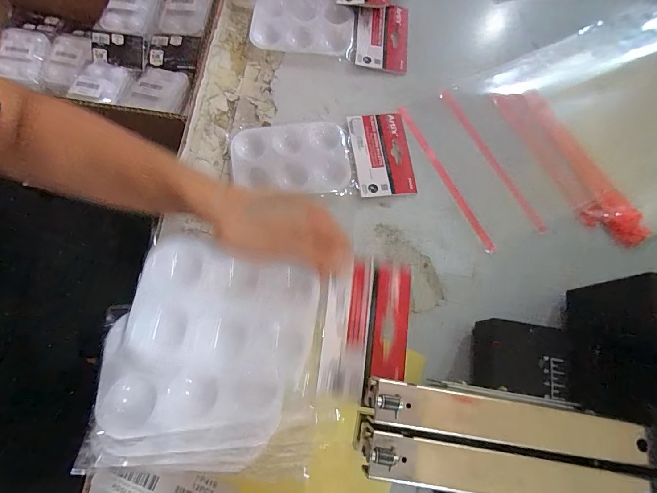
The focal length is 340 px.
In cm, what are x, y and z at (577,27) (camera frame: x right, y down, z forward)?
(32.3, -28.4, 43.9)

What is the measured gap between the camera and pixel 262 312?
0.240 m

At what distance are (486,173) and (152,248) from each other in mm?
343

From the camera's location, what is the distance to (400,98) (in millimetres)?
402

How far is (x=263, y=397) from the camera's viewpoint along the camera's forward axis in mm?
233

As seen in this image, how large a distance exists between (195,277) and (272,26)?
1.123 feet

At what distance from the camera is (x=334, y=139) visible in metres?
0.373

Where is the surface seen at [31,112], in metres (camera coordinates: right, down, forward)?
(-0.220, -0.099, 0.251)

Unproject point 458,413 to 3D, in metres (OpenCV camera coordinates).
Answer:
(0.080, 0.103, 0.209)

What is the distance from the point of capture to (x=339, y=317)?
0.830ft

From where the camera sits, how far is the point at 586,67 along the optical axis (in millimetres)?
456

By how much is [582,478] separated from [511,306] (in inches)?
6.08

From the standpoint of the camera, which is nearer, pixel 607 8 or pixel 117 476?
pixel 117 476

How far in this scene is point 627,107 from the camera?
39.8cm

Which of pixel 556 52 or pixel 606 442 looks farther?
pixel 556 52

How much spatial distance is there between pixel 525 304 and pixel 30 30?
1.103m

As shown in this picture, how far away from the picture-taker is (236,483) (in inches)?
11.33

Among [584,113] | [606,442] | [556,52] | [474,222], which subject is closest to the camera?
[606,442]

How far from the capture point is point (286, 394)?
235 mm

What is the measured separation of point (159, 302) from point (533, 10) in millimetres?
568

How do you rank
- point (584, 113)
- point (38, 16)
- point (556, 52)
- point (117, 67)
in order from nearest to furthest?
point (584, 113) < point (556, 52) < point (117, 67) < point (38, 16)

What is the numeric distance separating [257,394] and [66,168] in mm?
220
